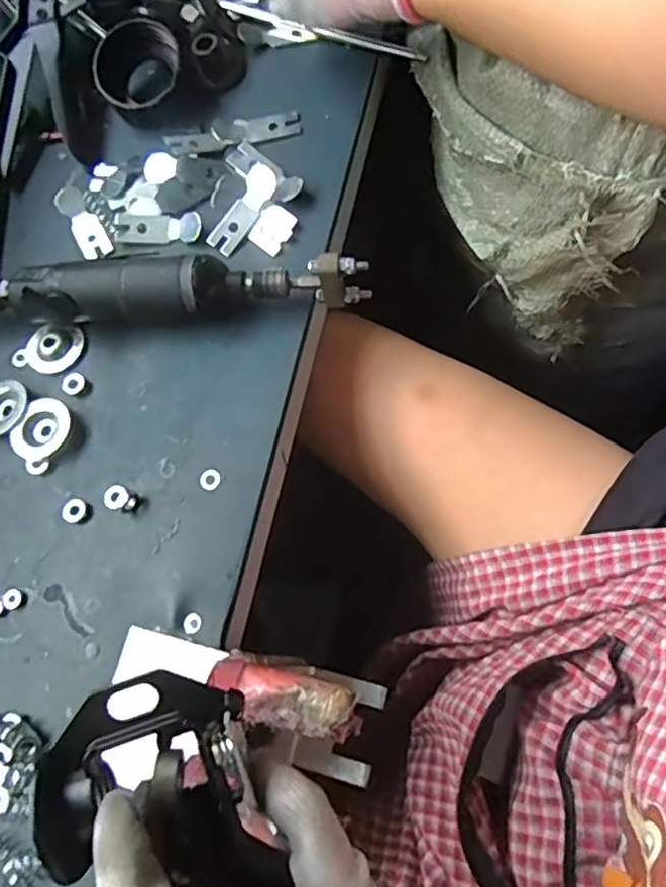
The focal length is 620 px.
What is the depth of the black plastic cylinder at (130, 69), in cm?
45.8
